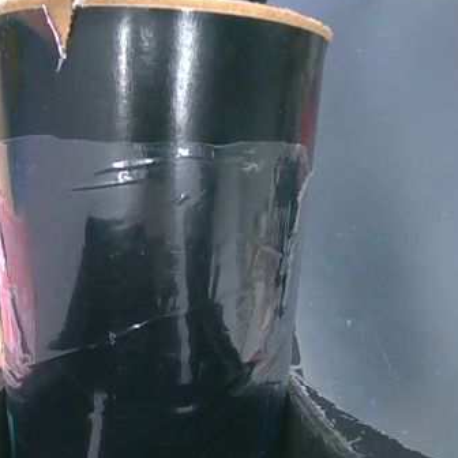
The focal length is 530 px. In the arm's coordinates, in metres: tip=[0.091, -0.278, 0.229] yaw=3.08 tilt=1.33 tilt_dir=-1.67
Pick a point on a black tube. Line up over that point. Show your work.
Black tube: at (153, 130)
Going straight down, the gripper lands at: (149, 379)
Offset right in the picture ~ -0.010 m
Offset up in the picture ~ 0.011 m
Picture right, in the arm's axes = (cos(yaw), sin(yaw)) = (cos(3.08), sin(3.08)) = (-0.998, 0.062)
Picture up, in the arm's axes = (-sin(yaw), cos(yaw)) = (-0.062, -0.998)
Move = offset right * picture right + offset up * picture up = -0.010 * (-0.998, 0.062) + 0.011 * (-0.062, -0.998) = (0.009, -0.012) m
New position = tip + move = (0.091, -0.278) + (0.009, -0.012) = (0.100, -0.290) m
Distance to move = sqrt(0.009**2 + (-0.012)**2) = 0.015 m
Lined up before moving (within 0.02 m)? 0.015 < 0.02, so yes
